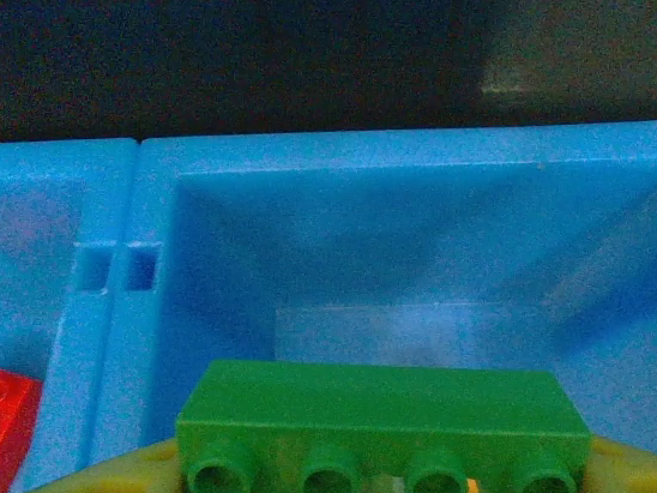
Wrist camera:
Question: Rotate the picture 90 degrees anticlockwise: which edge, bottom or top, is the smooth blue plastic tray at pixel (584,253) now closer to?
[A] bottom [B] top
Answer: B

Question: Would the test x > width / 2 evaluate to true for the smooth blue plastic tray at pixel (584,253)?
[A] no [B] yes
Answer: B

